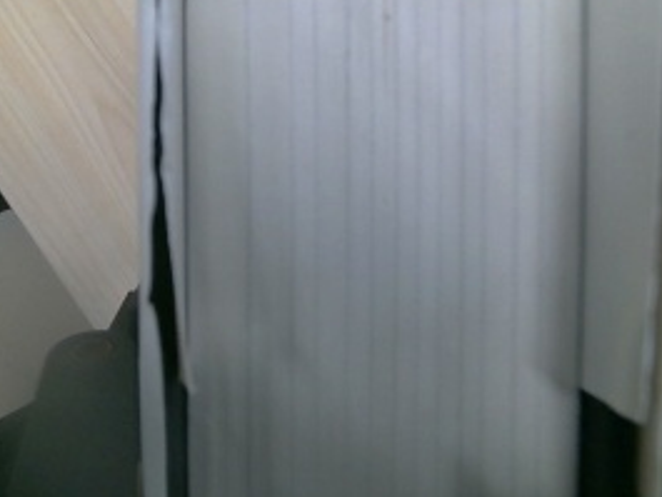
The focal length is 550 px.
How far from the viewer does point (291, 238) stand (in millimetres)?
67

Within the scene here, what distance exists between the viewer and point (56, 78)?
0.27 metres

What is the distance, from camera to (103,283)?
28.0 centimetres

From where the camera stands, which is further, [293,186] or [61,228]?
[61,228]

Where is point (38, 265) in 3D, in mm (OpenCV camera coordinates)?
(-207, 13, 364)

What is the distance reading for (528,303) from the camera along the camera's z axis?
0.07 m

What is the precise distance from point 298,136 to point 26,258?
1.208 feet

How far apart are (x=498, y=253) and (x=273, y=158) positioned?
0.03 meters

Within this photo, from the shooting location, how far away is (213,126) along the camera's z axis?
0.215 ft

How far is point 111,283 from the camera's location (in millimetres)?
280

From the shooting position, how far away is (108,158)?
0.27 m

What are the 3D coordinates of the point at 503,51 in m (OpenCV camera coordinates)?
(0.021, -0.024, 0.067)

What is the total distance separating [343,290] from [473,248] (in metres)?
0.02

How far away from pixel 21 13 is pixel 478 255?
0.29 meters

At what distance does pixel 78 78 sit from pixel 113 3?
1.70 inches

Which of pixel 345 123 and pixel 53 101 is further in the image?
pixel 53 101

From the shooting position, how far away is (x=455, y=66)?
0.07 meters

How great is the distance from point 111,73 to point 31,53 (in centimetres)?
4.5

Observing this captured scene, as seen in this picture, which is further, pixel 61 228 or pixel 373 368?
pixel 61 228

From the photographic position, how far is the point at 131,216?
27.8 centimetres

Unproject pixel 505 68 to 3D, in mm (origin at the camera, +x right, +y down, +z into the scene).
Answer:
(21, -22, 68)
